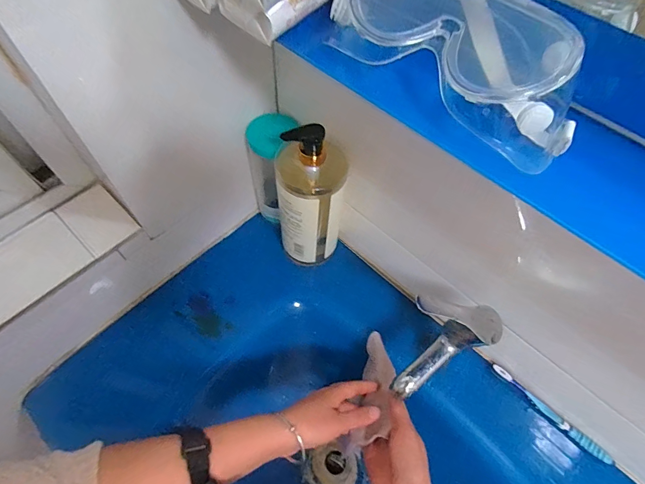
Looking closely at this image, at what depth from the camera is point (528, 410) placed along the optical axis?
0.53 metres

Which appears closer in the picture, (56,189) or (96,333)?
(56,189)

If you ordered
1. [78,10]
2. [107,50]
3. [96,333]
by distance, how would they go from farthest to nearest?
[96,333], [107,50], [78,10]

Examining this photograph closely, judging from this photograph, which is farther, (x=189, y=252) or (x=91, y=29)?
(x=189, y=252)

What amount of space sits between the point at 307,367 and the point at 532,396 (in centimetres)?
34.2

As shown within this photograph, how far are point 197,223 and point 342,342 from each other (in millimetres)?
306

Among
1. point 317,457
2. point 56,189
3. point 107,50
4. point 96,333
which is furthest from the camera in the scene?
point 317,457

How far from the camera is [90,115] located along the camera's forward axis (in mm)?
345

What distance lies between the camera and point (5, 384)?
481 mm

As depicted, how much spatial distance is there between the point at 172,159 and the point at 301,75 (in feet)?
0.71

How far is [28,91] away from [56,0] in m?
0.16

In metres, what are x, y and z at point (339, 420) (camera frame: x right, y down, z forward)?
(0.019, 0.208, 0.424)

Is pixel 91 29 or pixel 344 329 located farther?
pixel 344 329

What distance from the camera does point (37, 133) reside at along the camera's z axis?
0.42 meters

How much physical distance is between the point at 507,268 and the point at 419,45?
336 millimetres

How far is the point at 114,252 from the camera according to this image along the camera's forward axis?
0.48 meters

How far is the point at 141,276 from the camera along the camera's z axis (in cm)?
55.2

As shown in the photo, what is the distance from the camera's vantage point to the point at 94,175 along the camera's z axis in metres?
0.50

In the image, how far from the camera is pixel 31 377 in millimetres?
508

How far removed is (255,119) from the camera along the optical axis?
0.51 metres

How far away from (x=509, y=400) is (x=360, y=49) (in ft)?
1.71

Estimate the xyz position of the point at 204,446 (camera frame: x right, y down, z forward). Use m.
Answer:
(-0.115, 0.198, 0.351)

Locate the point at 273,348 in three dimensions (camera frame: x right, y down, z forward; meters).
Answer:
(-0.083, 0.178, 0.602)
